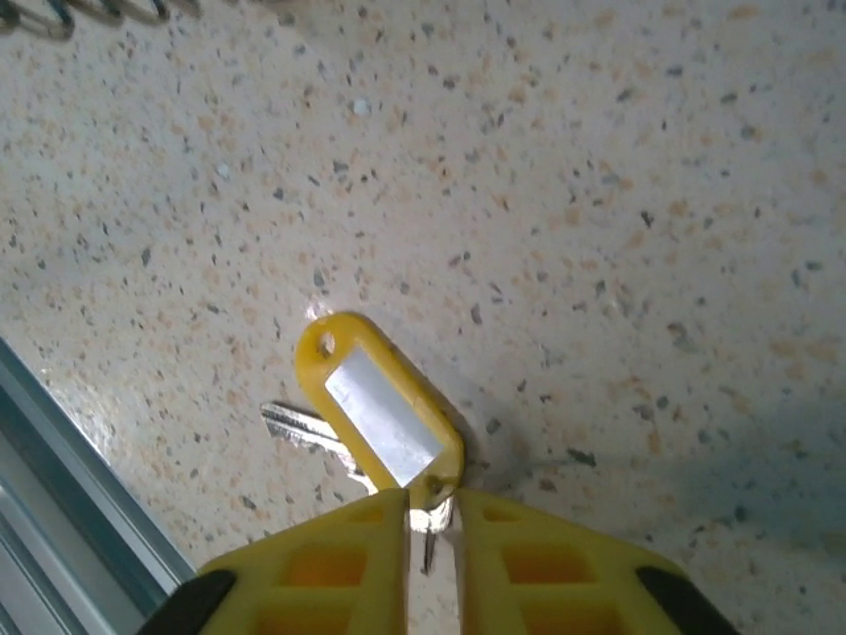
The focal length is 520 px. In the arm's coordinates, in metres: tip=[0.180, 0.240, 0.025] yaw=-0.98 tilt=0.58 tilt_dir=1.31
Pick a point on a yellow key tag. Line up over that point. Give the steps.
Yellow key tag: at (360, 384)
Where the gripper would land: (460, 489)
Gap right in the picture ≈ -0.024 m
Gap up in the picture ≈ 0.021 m
Picture right, in the arm's axes = (cos(yaw), sin(yaw)) = (cos(-0.98), sin(-0.98)) = (0.557, -0.830)
Picture up, in the arm's axes = (-sin(yaw), cos(yaw)) = (0.830, 0.557)
Move = gap right × picture right + gap up × picture up = -0.024 × (0.557, -0.830) + 0.021 × (0.830, 0.557) = (0.004, 0.032) m
Goal = tip + move = (0.180, 0.240) + (0.004, 0.032) = (0.184, 0.272) m
Distance to move = √(0.004² + 0.032²) = 0.032 m
Lined up before the move (within 0.02 m)? 0.032 ≥ 0.02, so no
